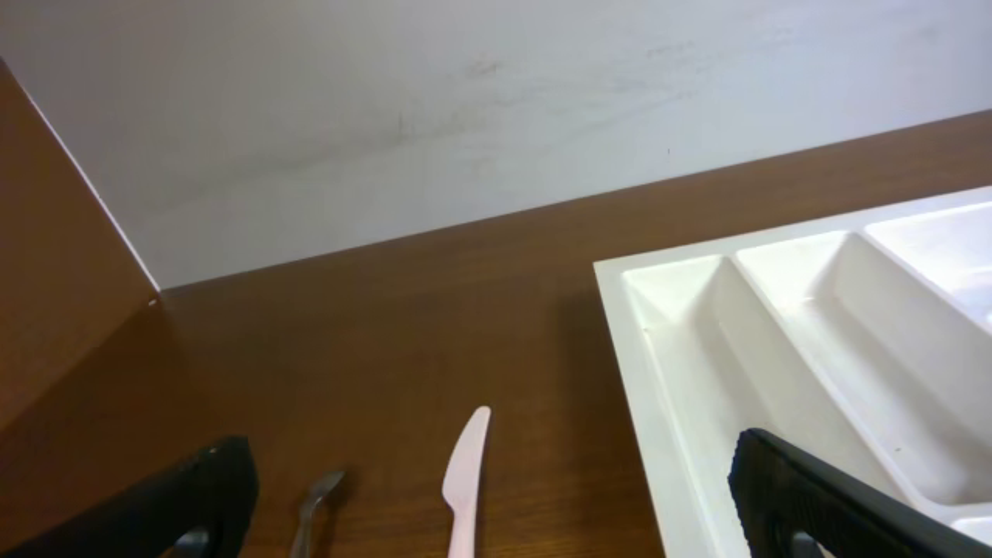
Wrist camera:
Right or left: which way to slide the gripper toward the pale plastic knife @ [459, 490]?
Answer:
Left.
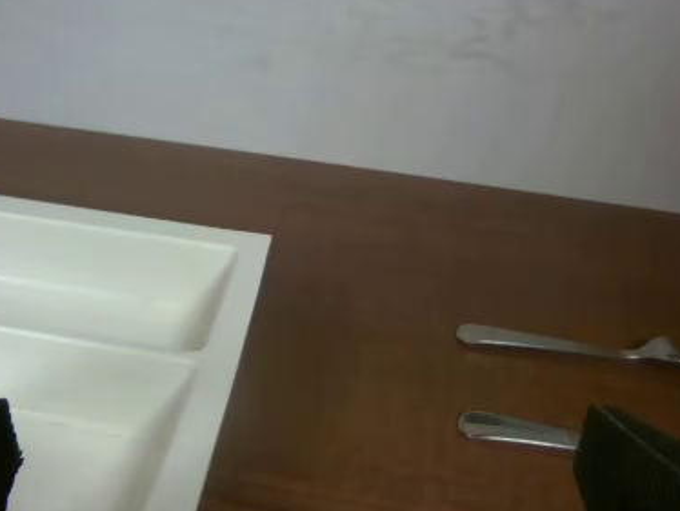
Right or left: which way to slide the gripper toward the thin metal utensil @ [657, 351]?
Answer:
Right.
